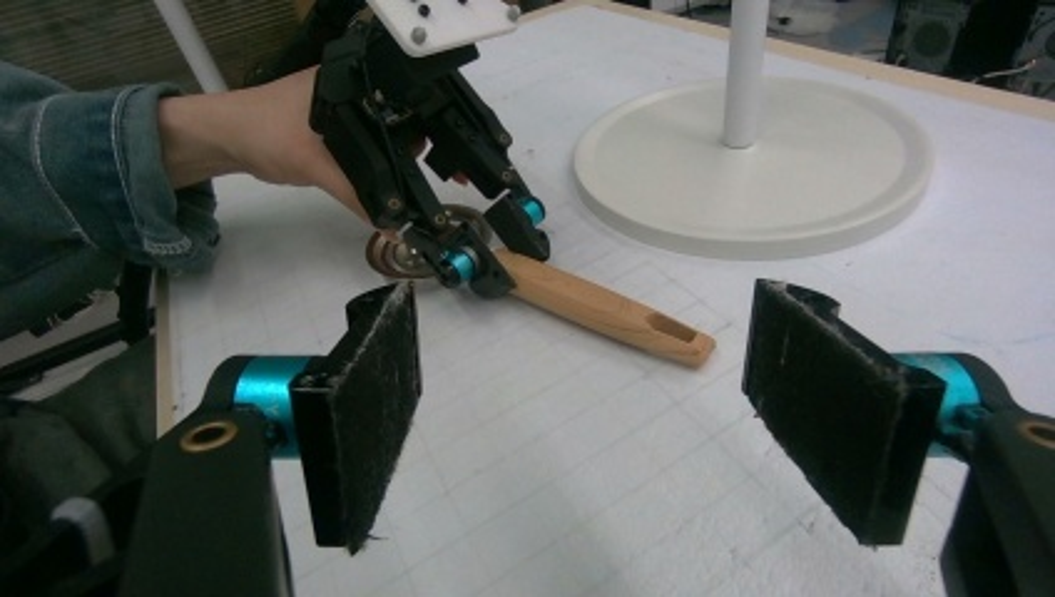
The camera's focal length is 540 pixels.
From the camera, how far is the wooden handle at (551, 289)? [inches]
10.0 in
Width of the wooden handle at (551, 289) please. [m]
0.019 m
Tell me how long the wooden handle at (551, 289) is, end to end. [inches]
4.0 in
